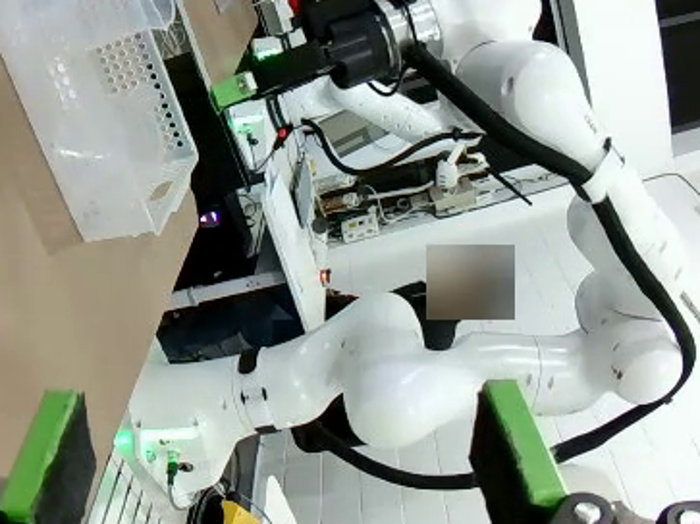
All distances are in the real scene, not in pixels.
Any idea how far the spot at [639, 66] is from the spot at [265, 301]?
3.59 m.
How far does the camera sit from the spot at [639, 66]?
4.64 m.
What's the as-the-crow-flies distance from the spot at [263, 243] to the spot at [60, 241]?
2.00 m.
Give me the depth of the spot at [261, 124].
1.98 m.
